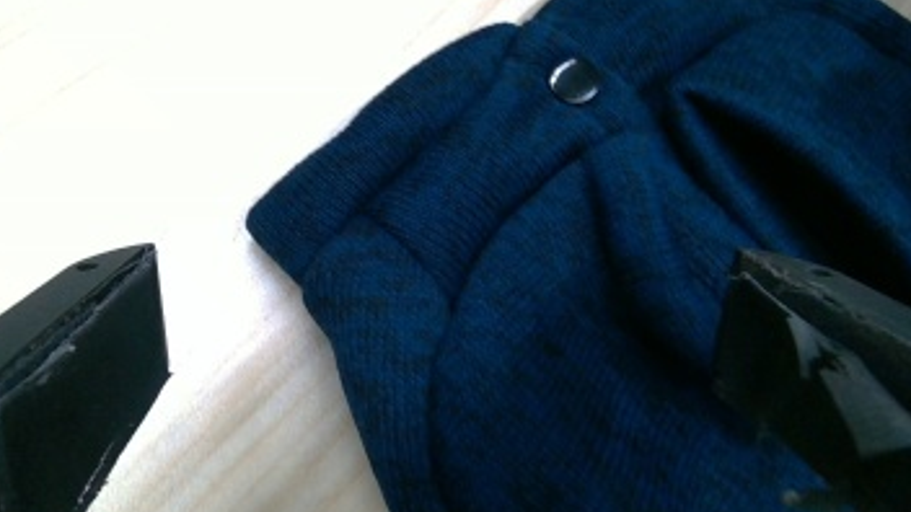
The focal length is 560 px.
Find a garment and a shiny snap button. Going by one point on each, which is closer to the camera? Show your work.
Garment: at (562, 285), depth: about 11.7 cm
Shiny snap button: at (575, 81), depth: about 13.8 cm
Comparison: 11.7 < 13.8
Answer: garment
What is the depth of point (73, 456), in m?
0.067
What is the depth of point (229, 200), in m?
0.140
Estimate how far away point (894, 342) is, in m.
0.061
